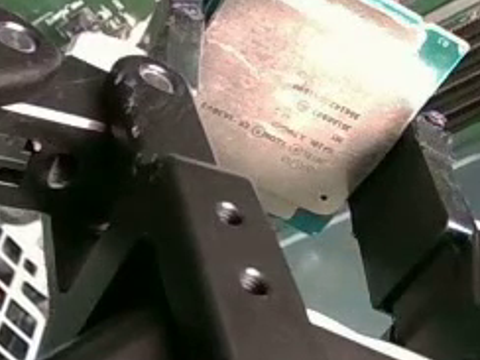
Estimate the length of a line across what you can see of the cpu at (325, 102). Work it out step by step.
True span ≈ 4.2 cm
Endpoints: (201, 32), (394, 142)
Apparent span = √((394 − 201)² + (142 − 32)²) = 222 px
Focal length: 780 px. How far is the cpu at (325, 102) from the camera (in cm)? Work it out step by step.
Depth = focal length × true span ÷ apparent span = 780 × 4.2 ÷ 222 = 14.8 cm
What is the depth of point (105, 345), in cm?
7.4
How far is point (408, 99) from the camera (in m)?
0.147
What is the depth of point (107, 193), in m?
0.117
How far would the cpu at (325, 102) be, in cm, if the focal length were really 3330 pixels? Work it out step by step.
Depth = focal length × true span ÷ apparent span = 3330 × 4.2 ÷ 222 = 63.0 cm
